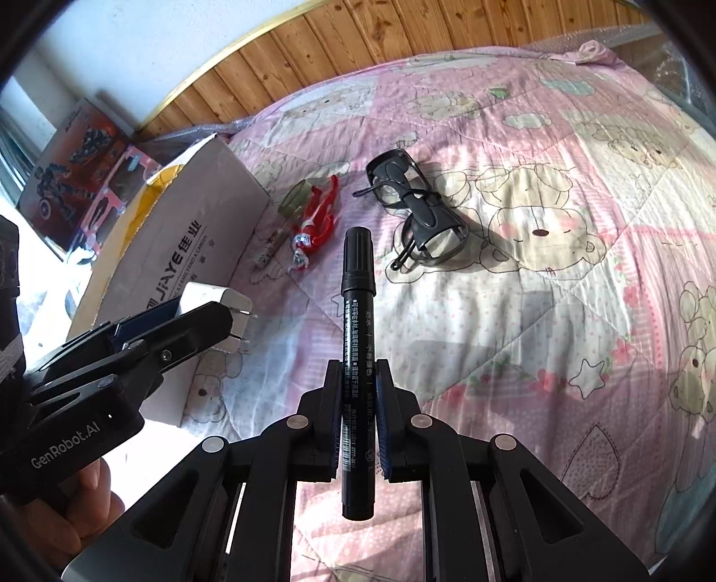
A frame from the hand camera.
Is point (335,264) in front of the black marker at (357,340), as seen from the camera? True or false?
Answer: False
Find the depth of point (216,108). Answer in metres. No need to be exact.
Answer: 0.57 metres
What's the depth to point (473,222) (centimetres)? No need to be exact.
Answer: 20 centimetres
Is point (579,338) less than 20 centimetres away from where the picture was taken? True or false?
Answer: True
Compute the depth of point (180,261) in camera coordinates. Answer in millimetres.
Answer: 230 millimetres
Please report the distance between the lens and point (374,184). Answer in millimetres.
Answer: 259 millimetres
